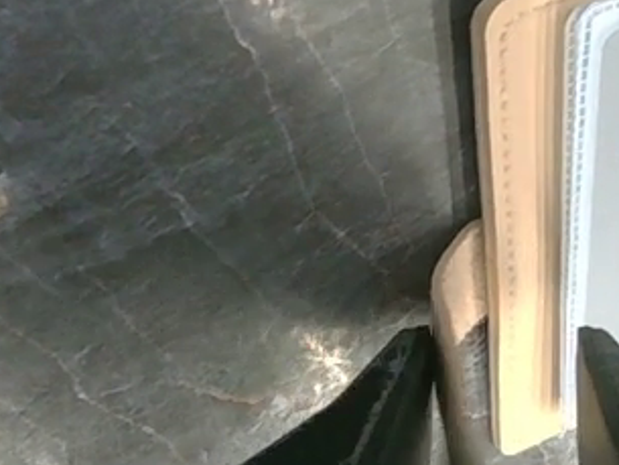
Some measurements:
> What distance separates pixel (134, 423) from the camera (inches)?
5.7 in.
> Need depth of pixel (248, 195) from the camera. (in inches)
5.2 in.
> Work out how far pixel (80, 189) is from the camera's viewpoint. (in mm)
122 mm.
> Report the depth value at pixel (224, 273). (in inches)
5.4 in.
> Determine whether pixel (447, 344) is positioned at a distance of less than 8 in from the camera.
Yes.
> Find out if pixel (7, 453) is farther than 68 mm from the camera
Yes.
